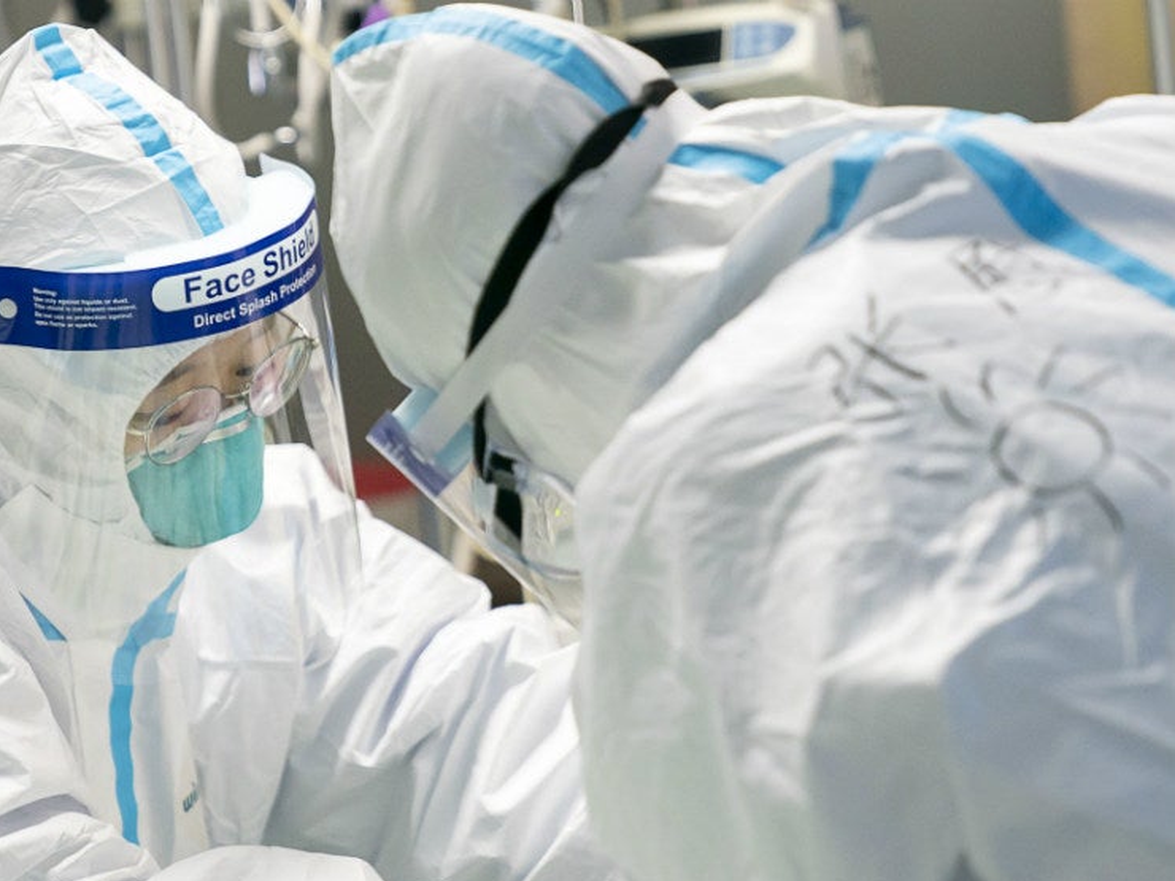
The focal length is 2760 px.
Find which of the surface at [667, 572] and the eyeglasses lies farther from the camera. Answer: eyeglasses
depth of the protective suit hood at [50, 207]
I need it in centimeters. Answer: 149
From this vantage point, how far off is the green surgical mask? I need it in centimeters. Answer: 155
